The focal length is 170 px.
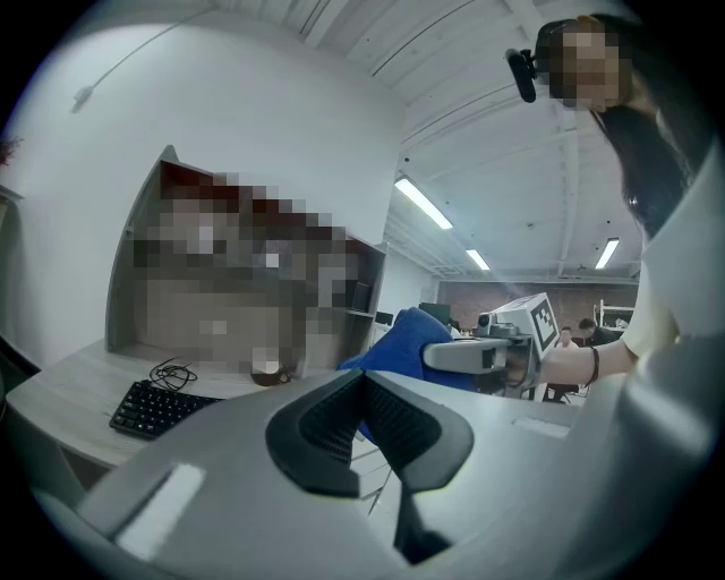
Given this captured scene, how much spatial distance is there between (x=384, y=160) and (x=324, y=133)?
1.394 ft

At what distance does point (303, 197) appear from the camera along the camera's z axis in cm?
66.4

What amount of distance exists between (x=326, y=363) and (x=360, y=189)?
889mm

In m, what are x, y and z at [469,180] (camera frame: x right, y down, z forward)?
(1.457, -1.445, 1.851)

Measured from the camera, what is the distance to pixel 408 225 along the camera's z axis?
3390 mm

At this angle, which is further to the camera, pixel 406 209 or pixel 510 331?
pixel 406 209

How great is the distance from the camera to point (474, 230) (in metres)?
2.886

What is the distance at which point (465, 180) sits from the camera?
188.0cm

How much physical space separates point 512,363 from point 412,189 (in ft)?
6.987

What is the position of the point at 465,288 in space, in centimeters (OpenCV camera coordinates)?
(330.1, 2.0, 494.9)

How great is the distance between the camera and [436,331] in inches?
7.23

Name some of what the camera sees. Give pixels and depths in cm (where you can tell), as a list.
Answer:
- keyboard (158, 407)
- cloth (402, 339): 17.9 cm

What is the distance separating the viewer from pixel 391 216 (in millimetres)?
3205

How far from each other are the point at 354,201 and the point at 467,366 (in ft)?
2.830

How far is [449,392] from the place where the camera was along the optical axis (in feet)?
0.213

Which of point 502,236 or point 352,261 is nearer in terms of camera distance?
point 352,261

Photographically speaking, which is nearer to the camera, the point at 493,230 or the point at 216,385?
the point at 216,385

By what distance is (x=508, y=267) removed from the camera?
3.769 m
